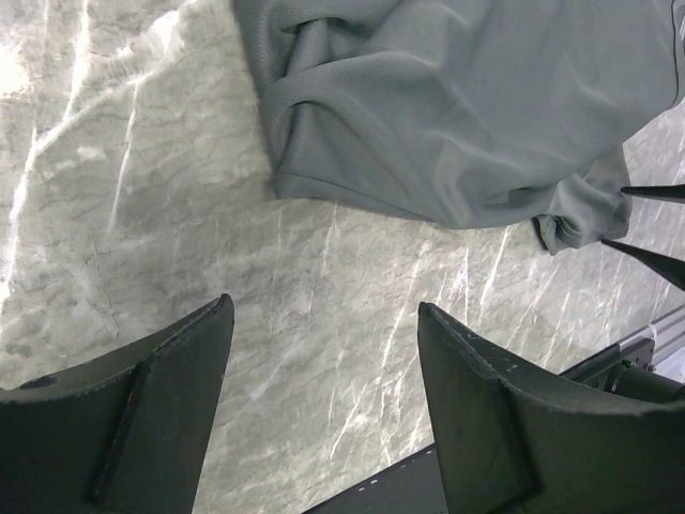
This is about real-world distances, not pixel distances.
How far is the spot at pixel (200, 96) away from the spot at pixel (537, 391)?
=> Around 17cm
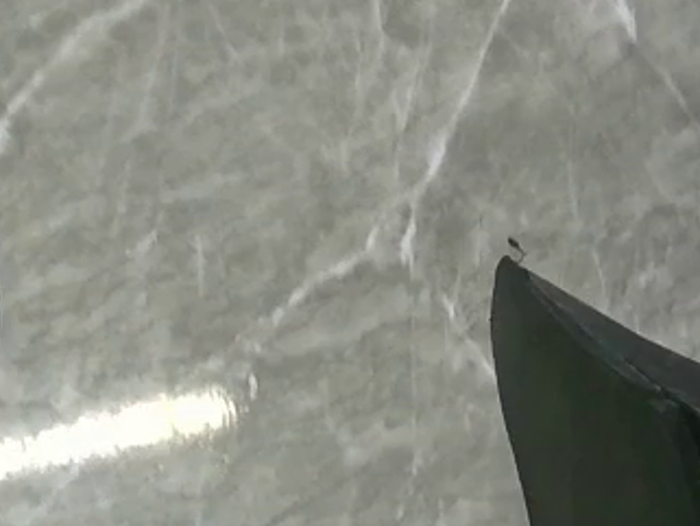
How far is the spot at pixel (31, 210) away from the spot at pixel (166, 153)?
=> Around 7cm
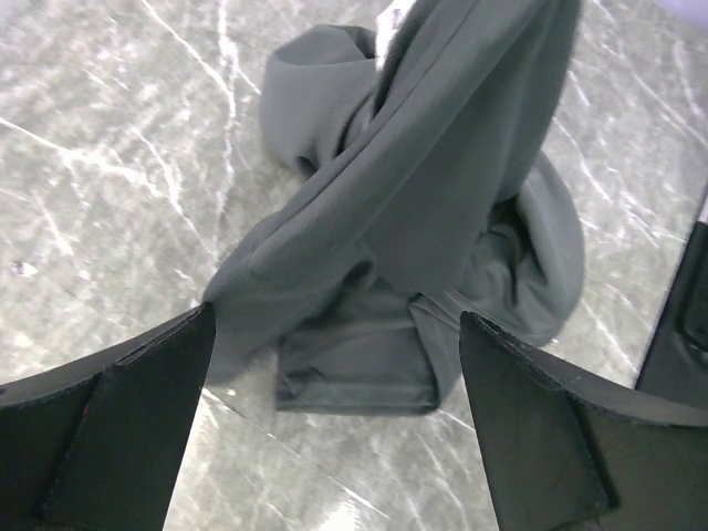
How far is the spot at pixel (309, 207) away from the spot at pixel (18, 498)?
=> Around 8cm
